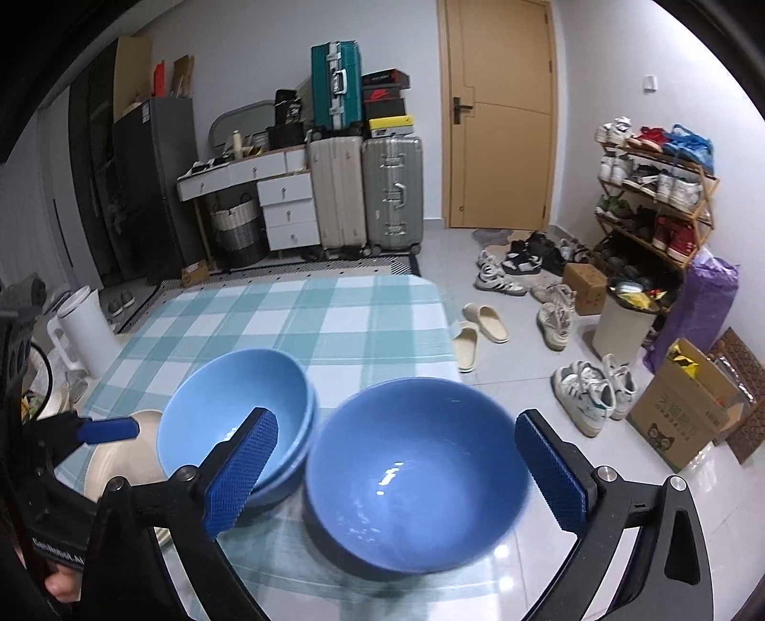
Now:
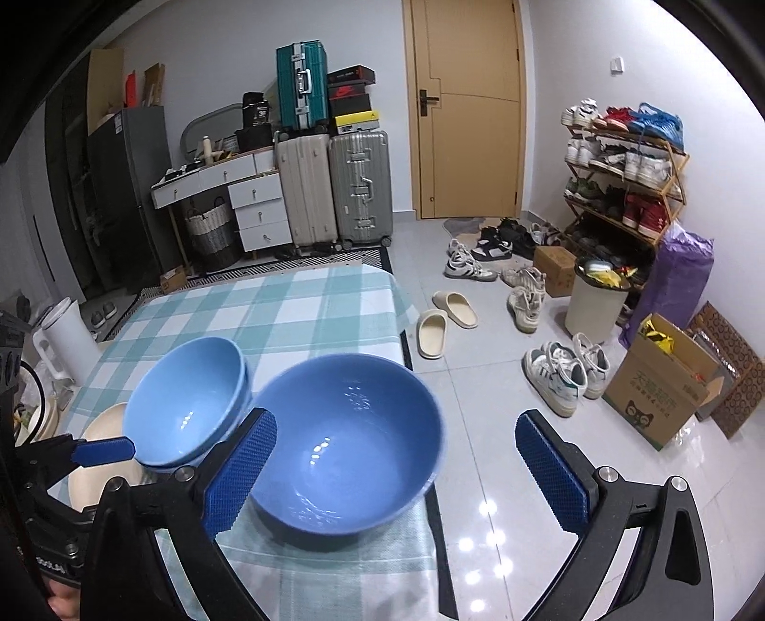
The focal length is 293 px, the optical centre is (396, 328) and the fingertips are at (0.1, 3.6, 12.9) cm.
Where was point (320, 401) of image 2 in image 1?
[390, 425]
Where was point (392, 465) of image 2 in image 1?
[464, 495]
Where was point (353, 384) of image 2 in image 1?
[423, 409]
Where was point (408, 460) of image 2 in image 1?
[480, 489]
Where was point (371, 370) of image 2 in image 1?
[440, 394]
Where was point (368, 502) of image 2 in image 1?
[438, 536]
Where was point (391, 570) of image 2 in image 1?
[458, 597]
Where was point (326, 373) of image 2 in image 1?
[397, 397]
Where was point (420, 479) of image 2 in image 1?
[503, 517]
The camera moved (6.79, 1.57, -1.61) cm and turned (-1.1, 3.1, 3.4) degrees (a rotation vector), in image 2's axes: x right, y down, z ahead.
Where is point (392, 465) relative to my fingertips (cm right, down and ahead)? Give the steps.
Match in image 1: (464, 495)
Lens distortion: too large to triangulate
Estimated depth ≈ 27.1 cm
Right of the camera ≈ -0.4 cm
Down from the camera ≈ 13.7 cm
Offset = (right, down, depth) - fingertips = (-0.4, 13.7, 27.1) - (0.1, 3.6, 12.9) = (-0.5, 10.1, 14.2) cm
If I closed now, would that point be between the fingertips? no
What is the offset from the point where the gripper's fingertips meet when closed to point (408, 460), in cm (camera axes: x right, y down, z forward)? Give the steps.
Match in image 1: (480, 489)
Lens distortion: too large to triangulate
Estimated depth ≈ 26.8 cm
Right of the camera ≈ 1.1 cm
Down from the camera ≈ 13.0 cm
Offset = (right, down, depth) - fingertips = (1.1, 13.0, 26.8) - (0.1, 3.6, 12.9) = (1.0, 9.4, 13.9) cm
If I closed now, would that point be between the fingertips? no
